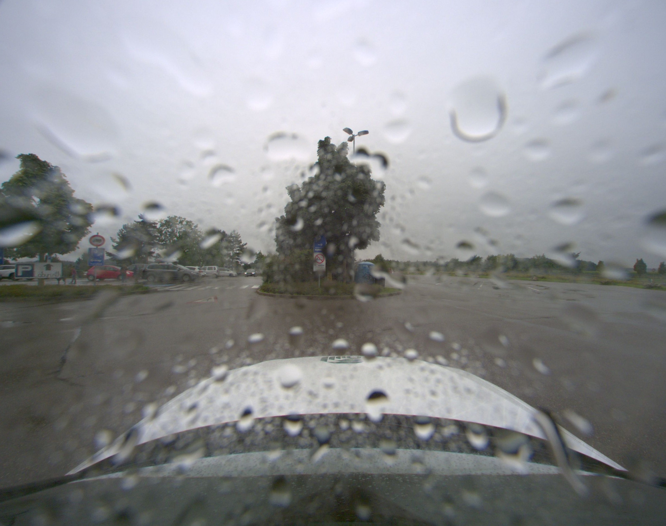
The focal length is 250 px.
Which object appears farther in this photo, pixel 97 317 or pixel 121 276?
pixel 121 276

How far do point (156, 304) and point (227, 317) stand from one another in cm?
449

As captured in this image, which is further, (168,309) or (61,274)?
(61,274)

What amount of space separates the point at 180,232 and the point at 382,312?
2788 inches

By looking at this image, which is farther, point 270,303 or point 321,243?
point 321,243

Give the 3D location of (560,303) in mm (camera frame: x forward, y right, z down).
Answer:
(10021, 8967, 1681)

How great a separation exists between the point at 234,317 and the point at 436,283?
66.8 ft

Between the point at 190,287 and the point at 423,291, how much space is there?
20.8 metres

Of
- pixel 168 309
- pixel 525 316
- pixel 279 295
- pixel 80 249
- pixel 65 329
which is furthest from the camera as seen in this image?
pixel 80 249

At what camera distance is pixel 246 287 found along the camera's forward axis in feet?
55.2

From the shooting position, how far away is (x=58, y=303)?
11.2 m

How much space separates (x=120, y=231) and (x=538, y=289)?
7458 centimetres

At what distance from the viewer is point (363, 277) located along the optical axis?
16486mm

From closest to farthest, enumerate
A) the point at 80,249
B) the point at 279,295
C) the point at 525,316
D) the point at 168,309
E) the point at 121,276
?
the point at 525,316 → the point at 168,309 → the point at 279,295 → the point at 80,249 → the point at 121,276

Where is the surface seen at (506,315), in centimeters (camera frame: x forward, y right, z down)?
(739, 500, 158)

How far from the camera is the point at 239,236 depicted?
230 ft

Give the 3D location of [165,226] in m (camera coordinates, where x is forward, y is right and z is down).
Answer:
(61.73, -42.65, -8.61)

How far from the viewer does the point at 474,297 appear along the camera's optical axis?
12002 mm

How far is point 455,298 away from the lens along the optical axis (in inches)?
440

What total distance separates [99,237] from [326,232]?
38.5ft

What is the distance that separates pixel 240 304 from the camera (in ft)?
30.6

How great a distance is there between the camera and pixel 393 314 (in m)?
7.45

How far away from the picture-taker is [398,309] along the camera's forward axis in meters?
8.19
